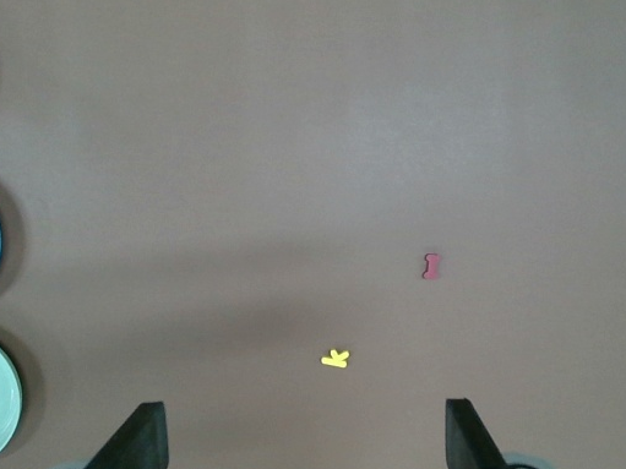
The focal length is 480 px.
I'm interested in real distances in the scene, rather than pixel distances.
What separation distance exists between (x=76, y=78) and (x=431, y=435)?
65.0 centimetres

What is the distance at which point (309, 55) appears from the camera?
585 mm

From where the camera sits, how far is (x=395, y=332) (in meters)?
0.616

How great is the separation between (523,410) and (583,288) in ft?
0.598

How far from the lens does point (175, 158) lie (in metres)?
0.607

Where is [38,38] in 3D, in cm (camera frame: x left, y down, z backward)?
(33.8, -24.2, -60.0)

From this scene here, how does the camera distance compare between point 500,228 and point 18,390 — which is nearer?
point 500,228

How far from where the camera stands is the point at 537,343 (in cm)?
60.8

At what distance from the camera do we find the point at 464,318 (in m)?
0.610

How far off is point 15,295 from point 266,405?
0.359 meters

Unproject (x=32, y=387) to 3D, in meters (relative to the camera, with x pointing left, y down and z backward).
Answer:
(0.374, 0.205, -0.649)

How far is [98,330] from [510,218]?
555 millimetres

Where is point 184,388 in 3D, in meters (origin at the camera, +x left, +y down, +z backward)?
(0.171, 0.206, -0.639)

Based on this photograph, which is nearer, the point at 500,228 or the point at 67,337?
the point at 500,228

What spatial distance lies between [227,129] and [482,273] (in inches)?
14.70

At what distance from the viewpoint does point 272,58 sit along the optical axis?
587 mm

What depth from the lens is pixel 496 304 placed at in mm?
606

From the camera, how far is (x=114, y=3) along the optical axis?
59.0 cm

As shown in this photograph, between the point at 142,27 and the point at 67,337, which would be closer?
the point at 142,27

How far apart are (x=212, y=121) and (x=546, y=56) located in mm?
424

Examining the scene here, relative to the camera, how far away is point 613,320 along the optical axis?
59.9cm
